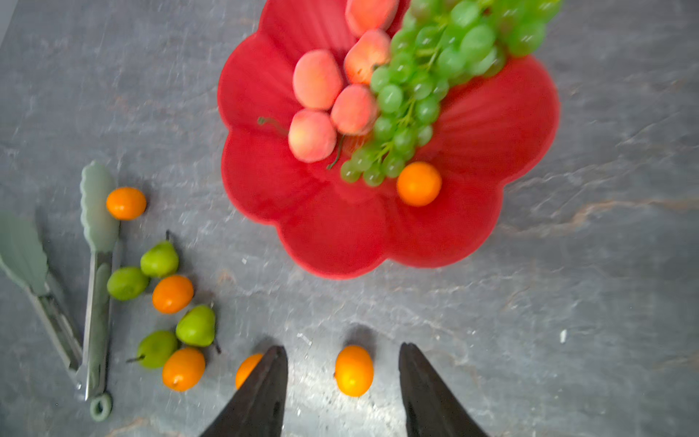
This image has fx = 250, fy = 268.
Question: Gripper aimed at the scalloped red fruit bowl at 340,243, within 3 centimetres?
Answer: yep

Question: find the forward offset of the scalloped red fruit bowl at 340,243 from the fingertips along the tool axis
Report lengths in cm.
Answer: 10.3 centimetres

